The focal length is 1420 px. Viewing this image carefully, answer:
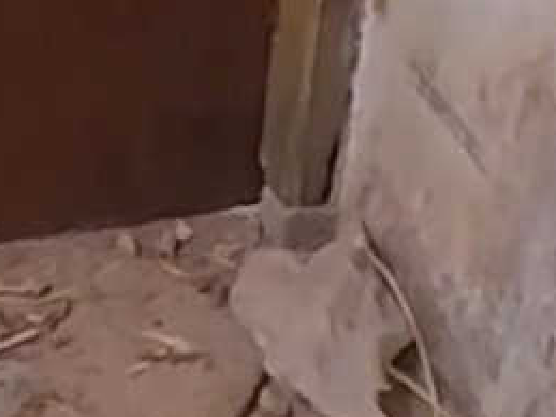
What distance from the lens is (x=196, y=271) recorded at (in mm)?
1603

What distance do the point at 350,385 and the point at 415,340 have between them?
12.4 cm

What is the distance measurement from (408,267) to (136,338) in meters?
0.30

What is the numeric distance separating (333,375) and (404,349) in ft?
0.39

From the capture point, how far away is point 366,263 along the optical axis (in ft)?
5.09

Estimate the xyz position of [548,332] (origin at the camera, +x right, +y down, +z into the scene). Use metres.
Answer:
(0.240, 0.110, 1.263)

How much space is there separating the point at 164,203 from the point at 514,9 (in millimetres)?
564

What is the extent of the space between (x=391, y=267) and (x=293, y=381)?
0.745 ft

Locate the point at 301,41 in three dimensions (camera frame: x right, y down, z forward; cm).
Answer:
(2.7, -19.1, 162.8)

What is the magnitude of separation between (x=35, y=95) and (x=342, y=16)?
34.9cm

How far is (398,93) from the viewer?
1.53m

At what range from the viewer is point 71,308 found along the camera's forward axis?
1.53 meters

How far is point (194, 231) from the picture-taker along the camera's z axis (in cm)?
167.9

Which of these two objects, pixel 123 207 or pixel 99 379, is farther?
pixel 123 207

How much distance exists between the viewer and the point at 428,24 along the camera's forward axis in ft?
4.68

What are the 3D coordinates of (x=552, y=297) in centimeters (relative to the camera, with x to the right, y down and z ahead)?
(24.1, 7.8, 124.7)

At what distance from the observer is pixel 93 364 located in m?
1.48

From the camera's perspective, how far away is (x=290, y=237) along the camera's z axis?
5.556 ft

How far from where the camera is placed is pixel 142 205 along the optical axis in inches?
65.74
